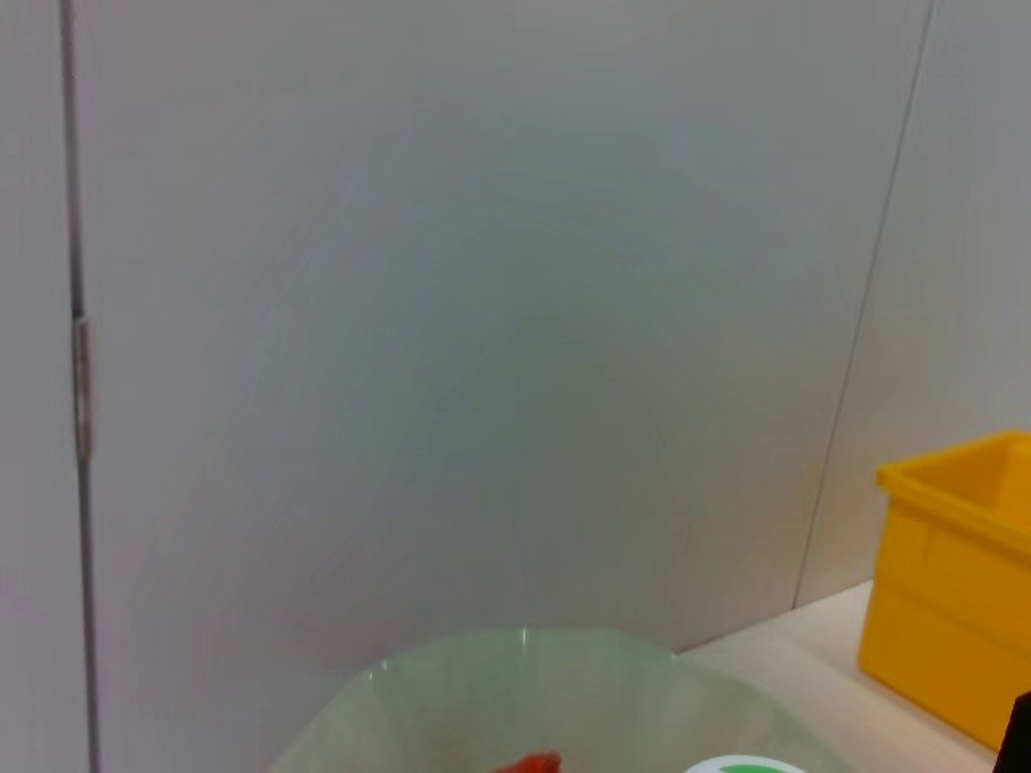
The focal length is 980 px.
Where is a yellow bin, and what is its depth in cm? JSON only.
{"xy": [959, 564], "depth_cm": 47.1}
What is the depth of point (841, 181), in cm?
47.9
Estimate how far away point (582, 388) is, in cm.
42.0
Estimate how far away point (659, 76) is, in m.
0.39
